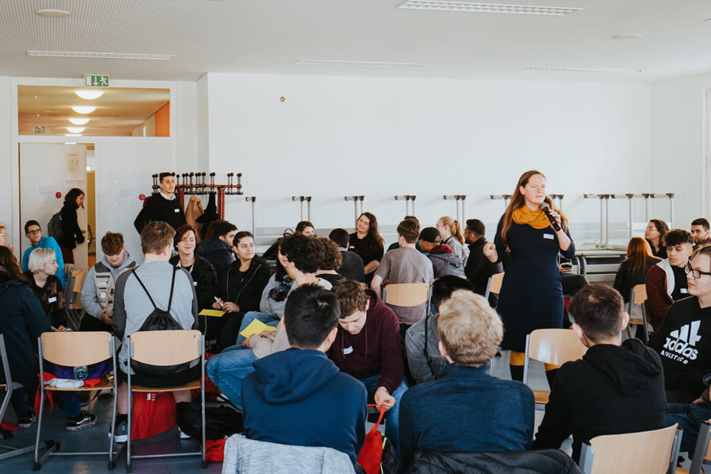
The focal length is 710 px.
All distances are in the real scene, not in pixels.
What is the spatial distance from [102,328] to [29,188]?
535cm

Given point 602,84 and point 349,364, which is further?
point 602,84

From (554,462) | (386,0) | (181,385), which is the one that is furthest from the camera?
(386,0)

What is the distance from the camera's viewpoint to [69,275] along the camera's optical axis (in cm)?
632

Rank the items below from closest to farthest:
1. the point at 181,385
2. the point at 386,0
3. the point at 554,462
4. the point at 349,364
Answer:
the point at 554,462 < the point at 349,364 < the point at 181,385 < the point at 386,0

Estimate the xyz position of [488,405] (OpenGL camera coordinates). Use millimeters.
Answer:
(365, -461, -1946)

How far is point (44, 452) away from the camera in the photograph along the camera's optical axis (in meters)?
4.18

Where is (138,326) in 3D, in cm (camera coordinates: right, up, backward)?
(-124, -51, -415)

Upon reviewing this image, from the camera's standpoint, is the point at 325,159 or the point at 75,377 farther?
the point at 325,159

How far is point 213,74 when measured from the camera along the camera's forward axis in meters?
9.18

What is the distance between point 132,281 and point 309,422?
7.80 ft

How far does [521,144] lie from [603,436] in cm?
854

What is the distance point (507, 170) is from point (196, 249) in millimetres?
5301

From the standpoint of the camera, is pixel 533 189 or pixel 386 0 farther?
pixel 386 0

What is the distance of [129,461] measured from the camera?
392 centimetres

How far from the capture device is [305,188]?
9.59 metres

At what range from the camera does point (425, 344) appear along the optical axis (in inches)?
126

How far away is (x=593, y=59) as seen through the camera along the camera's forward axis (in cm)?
839

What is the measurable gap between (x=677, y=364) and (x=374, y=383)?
4.82ft

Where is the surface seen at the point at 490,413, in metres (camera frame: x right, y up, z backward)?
(0.37, -0.48, -1.94)

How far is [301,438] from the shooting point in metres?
2.08

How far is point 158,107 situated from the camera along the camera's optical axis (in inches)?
413

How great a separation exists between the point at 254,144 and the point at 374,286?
4.36 m
